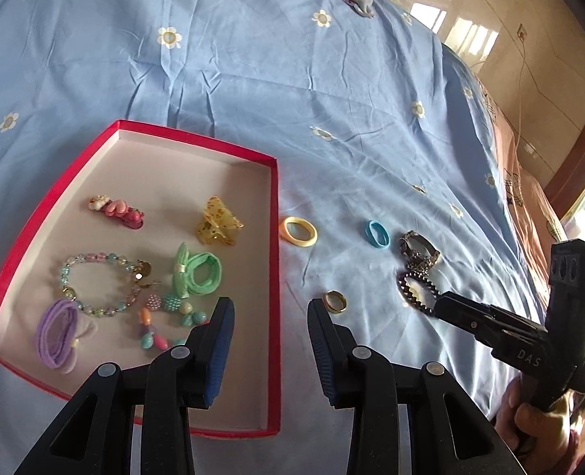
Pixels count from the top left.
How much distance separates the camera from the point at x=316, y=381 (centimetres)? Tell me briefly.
Measured from the camera, the point at x=316, y=381 is 17.0 centimetres away.

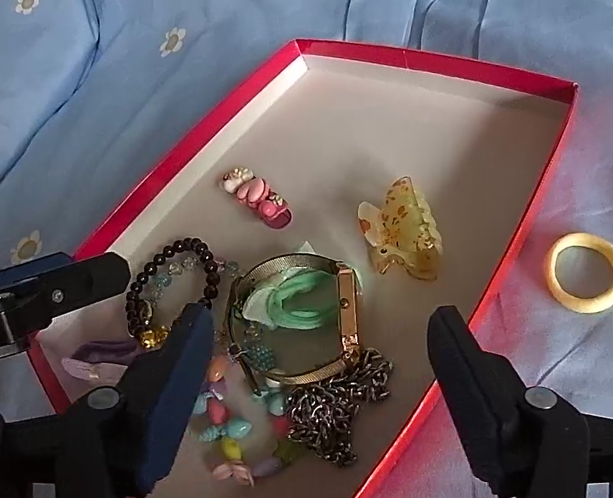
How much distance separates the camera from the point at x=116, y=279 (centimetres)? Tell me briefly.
Measured from the camera, the point at x=116, y=279 is 17.8 centimetres away.

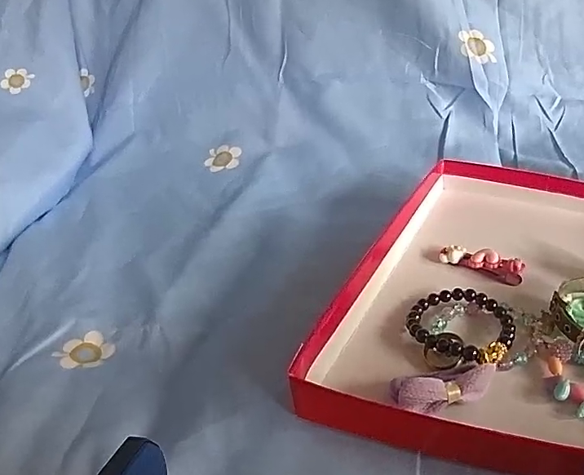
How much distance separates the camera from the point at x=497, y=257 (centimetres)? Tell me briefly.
Measured from the camera, the point at x=497, y=257 is 31.3 centimetres away.

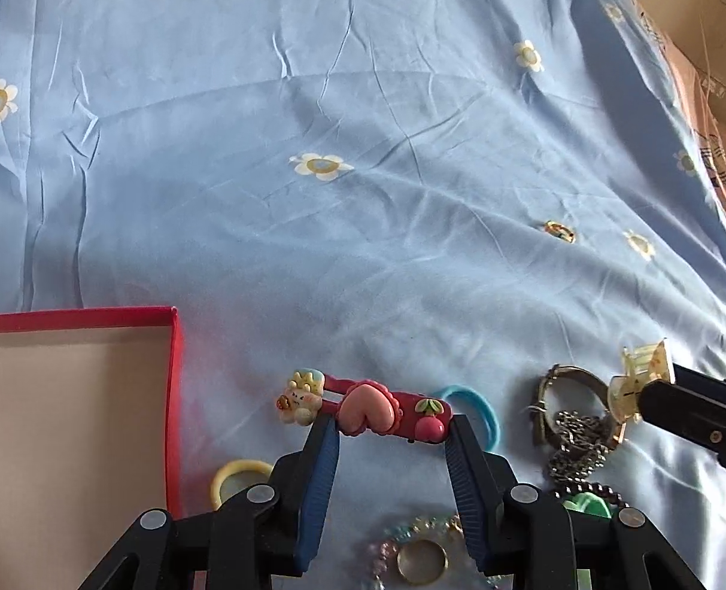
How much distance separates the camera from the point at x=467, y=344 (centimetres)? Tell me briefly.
Measured from the camera, the point at x=467, y=344 is 20.2 centimetres away.

